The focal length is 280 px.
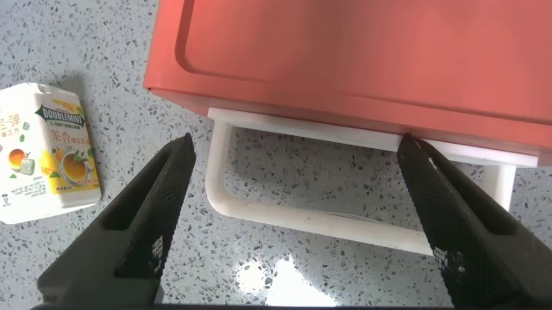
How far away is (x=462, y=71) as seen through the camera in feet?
0.352

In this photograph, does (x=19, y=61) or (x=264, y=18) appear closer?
(x=264, y=18)

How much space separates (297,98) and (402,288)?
146mm

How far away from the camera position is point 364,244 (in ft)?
0.593

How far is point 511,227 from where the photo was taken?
0.074 meters

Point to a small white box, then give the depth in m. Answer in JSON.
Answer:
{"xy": [47, 155], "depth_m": 0.164}

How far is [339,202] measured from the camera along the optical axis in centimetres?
18.3

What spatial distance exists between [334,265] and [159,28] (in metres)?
0.166

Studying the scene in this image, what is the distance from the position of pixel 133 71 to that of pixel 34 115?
6.7 centimetres

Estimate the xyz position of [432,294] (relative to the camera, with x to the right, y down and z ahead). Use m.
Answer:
(0.100, 0.086, 0.175)

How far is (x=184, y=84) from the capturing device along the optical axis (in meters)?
0.113

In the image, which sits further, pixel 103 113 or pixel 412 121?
pixel 103 113

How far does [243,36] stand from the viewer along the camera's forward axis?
0.379 feet

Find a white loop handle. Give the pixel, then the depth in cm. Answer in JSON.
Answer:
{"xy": [343, 226], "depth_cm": 14.0}

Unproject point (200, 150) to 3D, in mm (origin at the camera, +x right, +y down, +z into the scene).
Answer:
(-51, -5, 194)

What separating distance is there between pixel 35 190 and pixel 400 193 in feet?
0.727

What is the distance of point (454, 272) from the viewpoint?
8.1 cm

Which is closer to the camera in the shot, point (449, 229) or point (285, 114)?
point (449, 229)

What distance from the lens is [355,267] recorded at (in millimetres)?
181
